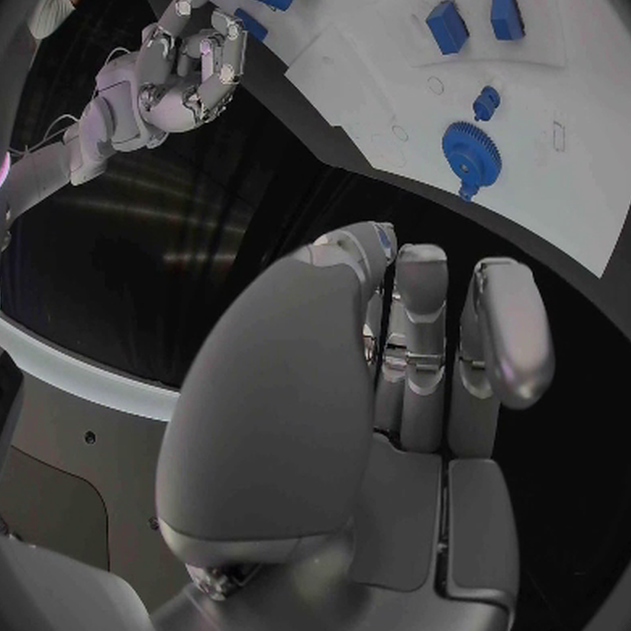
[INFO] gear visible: Yes.
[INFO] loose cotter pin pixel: Can't see any loose cotter pin.
